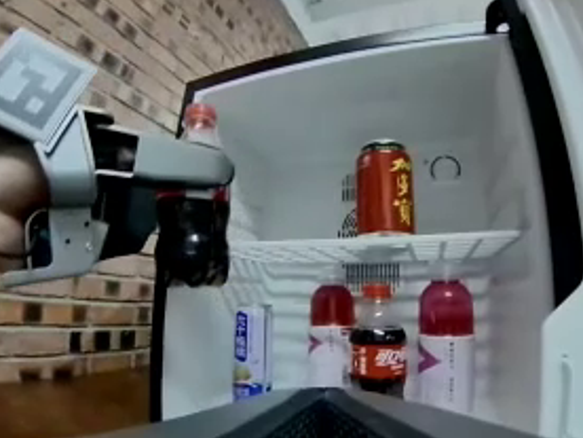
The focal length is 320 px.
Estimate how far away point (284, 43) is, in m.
1.42
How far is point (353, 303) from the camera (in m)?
0.44
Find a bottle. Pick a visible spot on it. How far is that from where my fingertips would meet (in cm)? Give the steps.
Where the fingertips would meet: at (313, 387), depth ≈ 10.7 cm
Bottle: at (379, 339), depth ≈ 30.5 cm
Forward = object depth − fingertip depth = 30.5 − 10.7 = 19.8 cm
Right of the fingertips ≈ 5.2 cm
Down from the fingertips ≈ 4.8 cm
Total distance = √(forward² + right² + down²) = √(19.8² + 5.2² + 4.8²) = 21.0 cm
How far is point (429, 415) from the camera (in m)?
0.09
